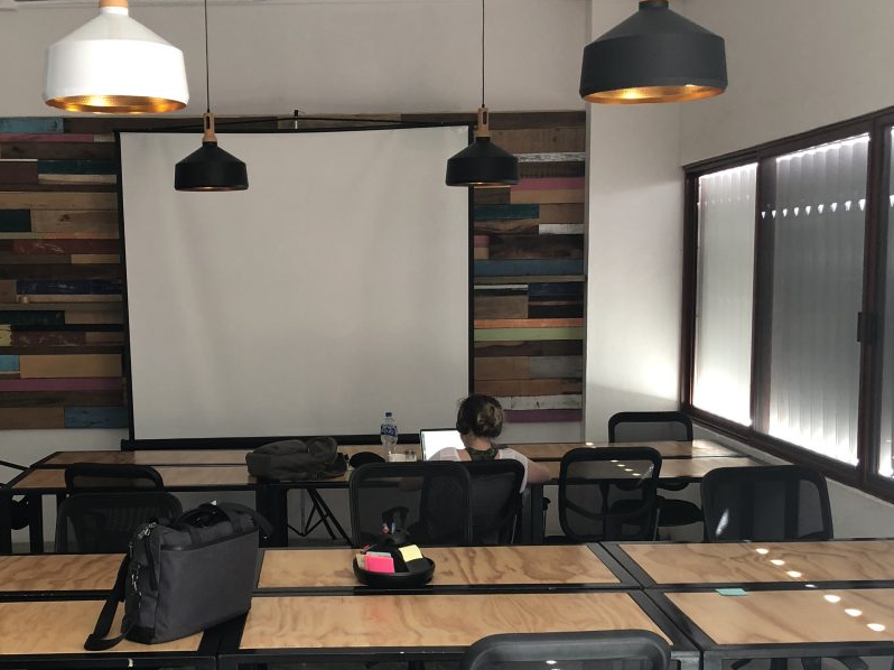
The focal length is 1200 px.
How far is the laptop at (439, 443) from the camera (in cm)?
576.6
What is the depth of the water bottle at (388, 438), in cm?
661.7
